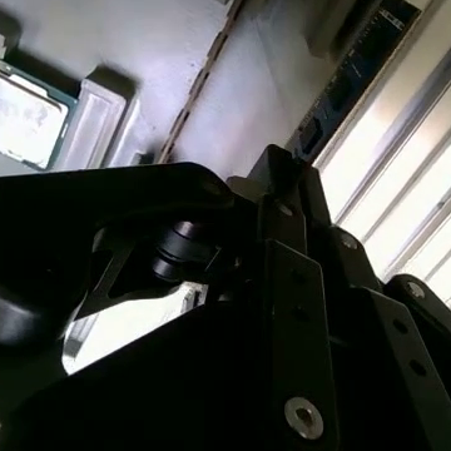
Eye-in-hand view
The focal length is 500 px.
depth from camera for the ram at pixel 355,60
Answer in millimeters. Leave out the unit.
139
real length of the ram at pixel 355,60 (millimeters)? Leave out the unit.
53
